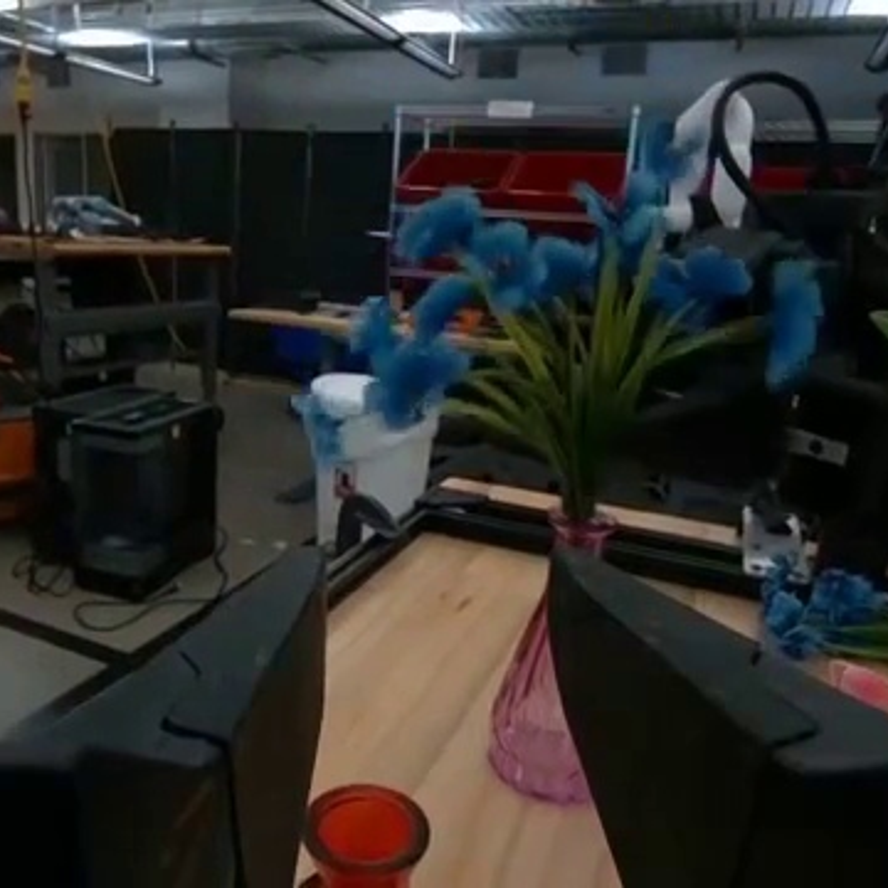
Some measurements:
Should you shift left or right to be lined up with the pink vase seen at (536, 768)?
Right
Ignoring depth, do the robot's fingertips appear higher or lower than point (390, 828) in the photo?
Higher
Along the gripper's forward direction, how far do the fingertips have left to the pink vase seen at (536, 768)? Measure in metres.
0.220 metres
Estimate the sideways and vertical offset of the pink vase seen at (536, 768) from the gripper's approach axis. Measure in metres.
0.069 metres right; 0.226 metres down
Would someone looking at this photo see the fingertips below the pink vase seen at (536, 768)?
No
